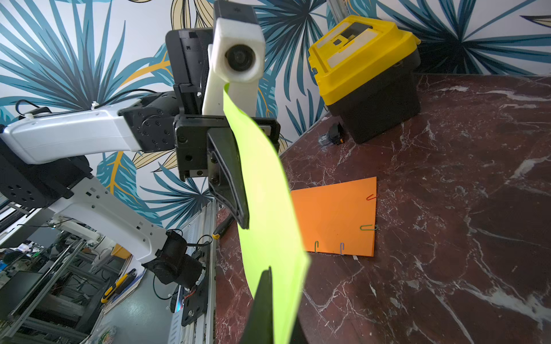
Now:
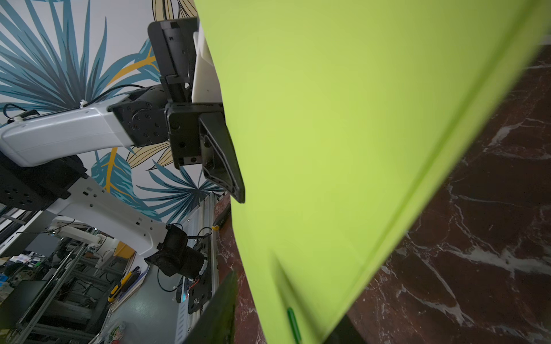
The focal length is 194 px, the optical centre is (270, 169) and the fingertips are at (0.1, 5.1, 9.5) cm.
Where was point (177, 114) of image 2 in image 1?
[185, 127]
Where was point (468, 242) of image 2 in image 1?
[489, 282]
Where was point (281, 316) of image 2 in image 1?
out of view
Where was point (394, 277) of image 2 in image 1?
[405, 312]
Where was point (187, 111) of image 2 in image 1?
[195, 125]
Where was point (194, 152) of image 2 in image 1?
[201, 166]
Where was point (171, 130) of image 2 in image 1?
[178, 144]
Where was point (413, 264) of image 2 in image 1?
[427, 300]
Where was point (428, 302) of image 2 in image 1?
out of view
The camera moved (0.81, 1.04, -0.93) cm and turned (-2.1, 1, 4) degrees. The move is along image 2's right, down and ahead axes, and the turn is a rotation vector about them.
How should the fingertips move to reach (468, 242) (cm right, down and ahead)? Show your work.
In image 1: (489, 282)
Lens distortion: small
Corrected for the turn = (489, 282) rotated by (2.1, -1, -4) degrees = (484, 256)
Disparity in x = 484 − 468 = 16 px
Pixels from centre = 484 − 270 = 214 px
Depth = (focal length × move right − pixels from centre × move ahead) ÷ disparity = (194 × 0.81 − 214 × (-0.93)) ÷ 16 = (157.14 − (-199.02)) ÷ 16 = 356.16 ÷ 16 = 22.3 cm
Right of the camera ≈ 22.9 cm
Down from the camera ≈ 7.8 cm
Offset = (right, down, depth) − fingertips = (22.9, 7.8, 22.3) − (0.1, 5.1, 9.5) = (22.8, 2.7, 12.8) cm
Is that point where the fingertips would close? no
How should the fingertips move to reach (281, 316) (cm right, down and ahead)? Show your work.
In image 1: out of view, so can't triangulate
Estimated depth ≈ 9.2 cm
Right of the camera ≈ 0.5 cm
Down from the camera ≈ 6.5 cm
Offset = (right, down, depth) − fingertips = (0.5, 6.5, 9.2) − (0.1, 5.1, 9.5) = (0.4, 1.4, -0.3) cm
Is that point where the fingertips would close? maybe
